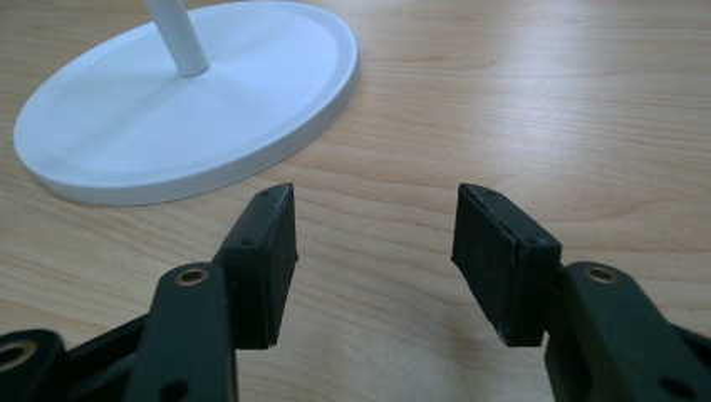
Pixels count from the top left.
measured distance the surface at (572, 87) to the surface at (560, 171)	2.7 inches
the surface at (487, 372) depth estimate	4.2 inches
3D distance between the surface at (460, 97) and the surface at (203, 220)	5.7 inches
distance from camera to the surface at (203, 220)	6.3 inches
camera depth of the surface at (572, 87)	7.6 inches
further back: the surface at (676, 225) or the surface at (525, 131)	The surface at (525, 131)
